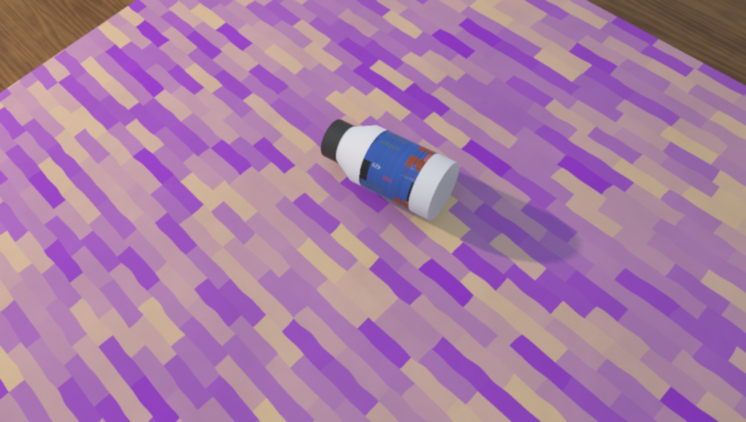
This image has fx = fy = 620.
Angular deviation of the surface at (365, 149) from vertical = 69°
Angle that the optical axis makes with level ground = 61°
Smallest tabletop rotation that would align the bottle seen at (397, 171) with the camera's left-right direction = 33°
